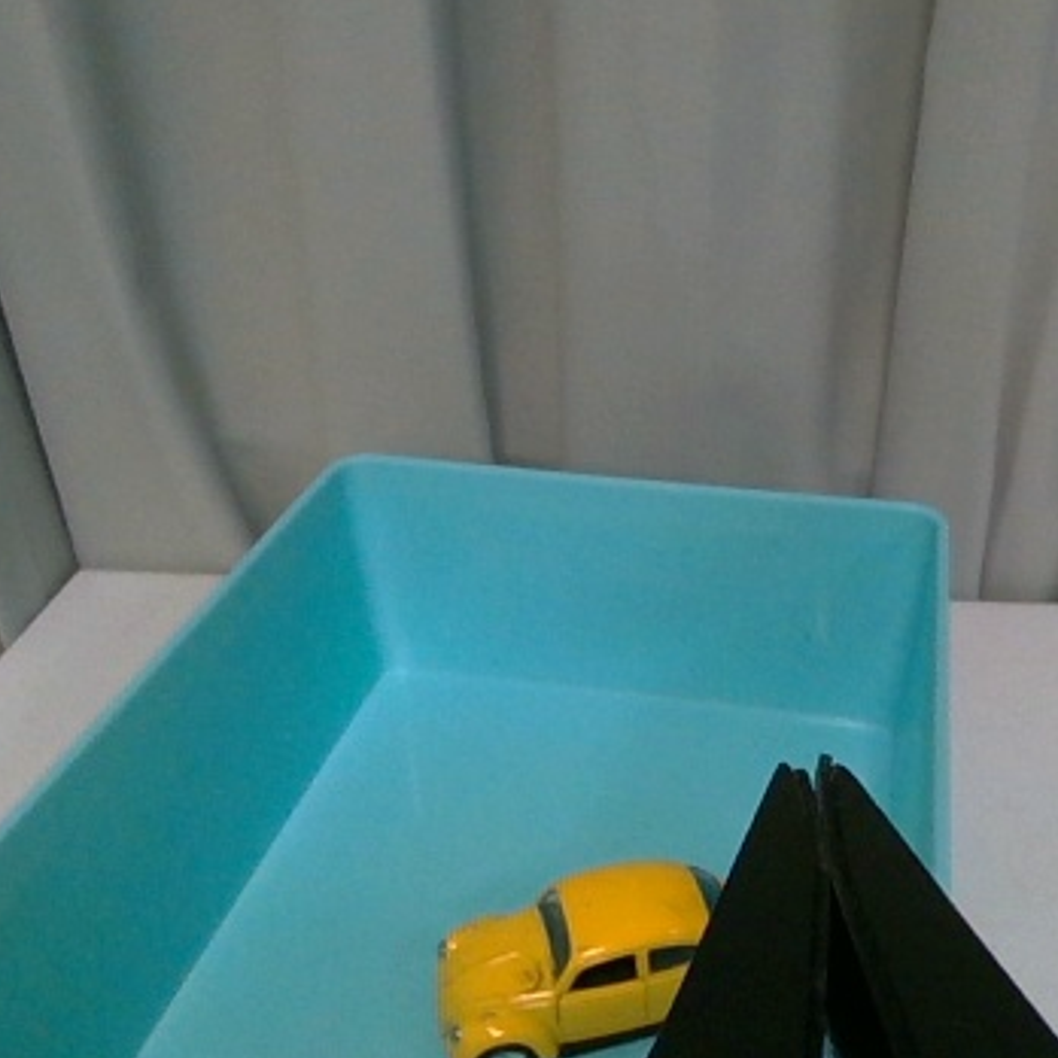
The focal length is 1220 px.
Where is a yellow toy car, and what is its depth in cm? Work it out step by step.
Position in the image: (582, 971)
Edge pixels: (553, 886), (610, 1040)
Span in pixels = sqrt((610 - 553)^2 + (1040 - 886)^2) = 164 px
Actual span: about 4.7 cm
Distance = focal length * actual span / span in pixels = 1220 * 4.7 / 164 = 35.0 cm
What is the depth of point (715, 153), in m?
0.445
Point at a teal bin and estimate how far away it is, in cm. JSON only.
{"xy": [469, 685], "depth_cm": 51.0}
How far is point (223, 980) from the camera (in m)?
0.386
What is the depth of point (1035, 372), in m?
0.496
